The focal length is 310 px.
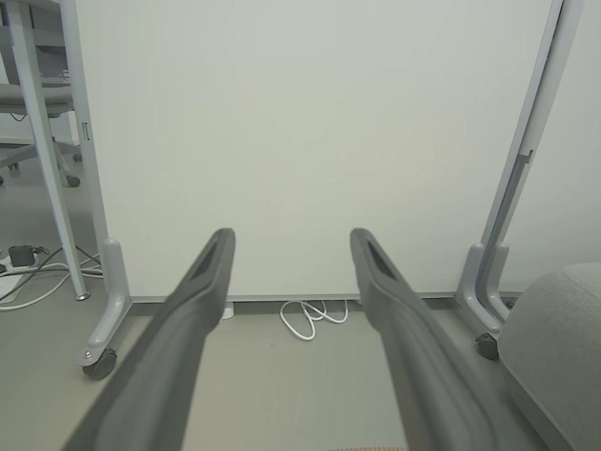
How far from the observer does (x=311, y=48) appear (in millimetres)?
604

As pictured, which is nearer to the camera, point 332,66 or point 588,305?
point 588,305

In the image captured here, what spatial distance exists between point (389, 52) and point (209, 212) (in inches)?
20.81

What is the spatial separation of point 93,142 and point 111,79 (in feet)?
0.455

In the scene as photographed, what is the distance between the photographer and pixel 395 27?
0.602 metres

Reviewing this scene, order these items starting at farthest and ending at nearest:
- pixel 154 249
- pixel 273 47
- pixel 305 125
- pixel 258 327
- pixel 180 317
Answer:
pixel 258 327 → pixel 154 249 → pixel 305 125 → pixel 273 47 → pixel 180 317

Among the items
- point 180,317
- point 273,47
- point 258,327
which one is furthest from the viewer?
point 258,327

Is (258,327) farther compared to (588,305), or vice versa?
(258,327)

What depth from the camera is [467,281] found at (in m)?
0.886

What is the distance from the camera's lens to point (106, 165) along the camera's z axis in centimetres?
65.9

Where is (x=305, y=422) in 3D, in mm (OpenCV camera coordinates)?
(11, 387, 606)

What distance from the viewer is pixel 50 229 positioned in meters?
1.316

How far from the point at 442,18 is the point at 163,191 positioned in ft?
2.307

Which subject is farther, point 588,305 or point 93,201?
point 93,201

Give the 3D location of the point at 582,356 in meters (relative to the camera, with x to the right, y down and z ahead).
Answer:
(0.436, 0.202, 0.456)

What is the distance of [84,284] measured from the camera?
900mm

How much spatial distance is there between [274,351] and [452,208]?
1.905 ft

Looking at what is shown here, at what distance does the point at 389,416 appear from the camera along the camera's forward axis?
0.625 m

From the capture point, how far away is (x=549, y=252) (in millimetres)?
881

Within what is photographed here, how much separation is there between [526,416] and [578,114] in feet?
2.302

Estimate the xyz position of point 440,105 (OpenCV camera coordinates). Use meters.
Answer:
(0.316, -0.271, 0.675)

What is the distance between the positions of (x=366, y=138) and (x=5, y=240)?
148.2 cm

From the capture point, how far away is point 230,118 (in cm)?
64.4
